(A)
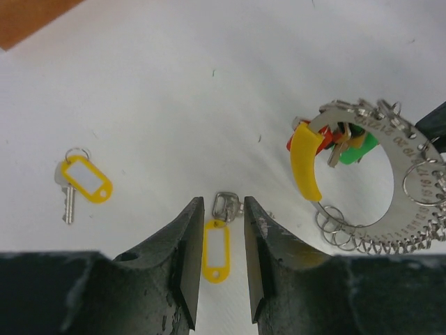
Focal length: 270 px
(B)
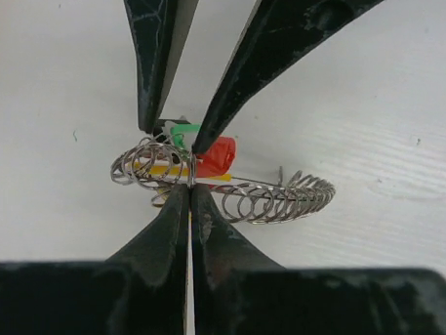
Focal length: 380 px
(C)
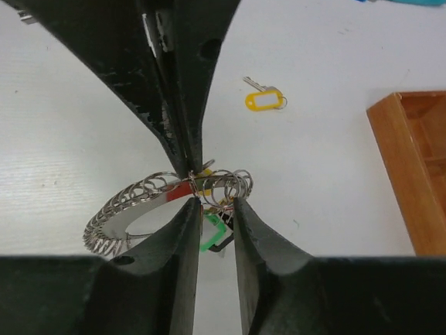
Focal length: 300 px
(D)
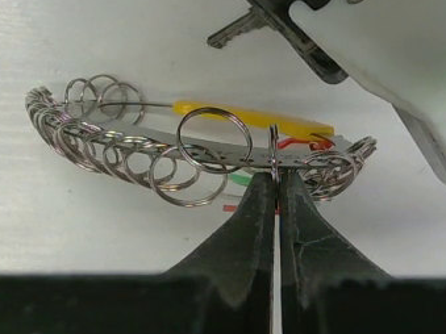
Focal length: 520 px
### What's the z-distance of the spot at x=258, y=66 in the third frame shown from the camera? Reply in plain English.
It's about 378 millimetres away.

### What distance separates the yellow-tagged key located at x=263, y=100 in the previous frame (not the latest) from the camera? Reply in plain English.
361 millimetres.

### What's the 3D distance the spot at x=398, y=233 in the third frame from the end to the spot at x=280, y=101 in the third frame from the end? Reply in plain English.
My estimate is 124 millimetres.

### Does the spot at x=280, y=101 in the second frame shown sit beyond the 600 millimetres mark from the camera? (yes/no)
no

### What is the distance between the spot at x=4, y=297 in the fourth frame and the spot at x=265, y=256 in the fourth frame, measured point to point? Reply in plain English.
The distance is about 57 millimetres.

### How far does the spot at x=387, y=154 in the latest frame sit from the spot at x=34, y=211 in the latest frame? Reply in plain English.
It comes to 182 millimetres.

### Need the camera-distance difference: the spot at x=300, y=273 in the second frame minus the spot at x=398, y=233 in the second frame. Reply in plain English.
Something like -240 millimetres.

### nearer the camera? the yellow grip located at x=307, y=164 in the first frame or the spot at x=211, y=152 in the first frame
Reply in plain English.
The yellow grip located at x=307, y=164 in the first frame is closest.

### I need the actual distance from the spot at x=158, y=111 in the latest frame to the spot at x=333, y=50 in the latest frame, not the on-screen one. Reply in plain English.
Straight line: 142 millimetres.

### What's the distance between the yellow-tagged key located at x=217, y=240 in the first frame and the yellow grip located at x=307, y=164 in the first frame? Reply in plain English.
About 93 millimetres.

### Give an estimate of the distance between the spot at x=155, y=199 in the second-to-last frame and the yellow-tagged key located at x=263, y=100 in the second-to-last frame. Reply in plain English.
The distance is about 235 millimetres.

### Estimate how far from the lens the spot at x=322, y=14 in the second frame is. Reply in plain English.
Somewhere near 77 millimetres.

